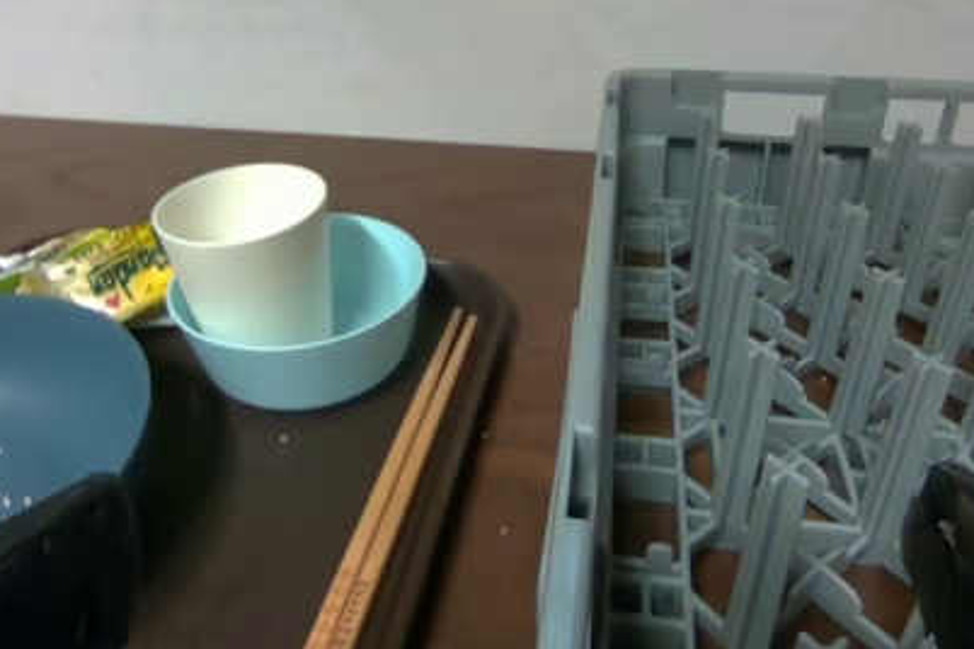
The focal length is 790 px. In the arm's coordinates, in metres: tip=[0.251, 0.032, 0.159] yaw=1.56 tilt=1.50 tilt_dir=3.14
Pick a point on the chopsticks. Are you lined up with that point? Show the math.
Chopsticks: pixel (396, 485)
Spot straight below the gripper: below the image
Gap right in the image ≈ -0.051 m
Gap up in the image ≈ 0.163 m
Image right, in the arm's axes = (cos(yaw), sin(yaw)) = (cos(1.56), sin(1.56)) = (0.011, 1.000)
Image up, in the arm's axes = (-sin(yaw), cos(yaw)) = (-1.000, 0.011)
Move = gap right × image right + gap up × image up = -0.051 × (0.011, 1.000) + 0.163 × (-1.000, 0.011) = (-0.164, -0.049) m
Goal = tip + move = (0.251, 0.032) + (-0.164, -0.049) = (0.087, -0.017) m
Distance to move = √((-0.164)² + (-0.049)²) = 0.171 m
Lined up (within 0.02 m)? 0.171 ≥ 0.02, so no
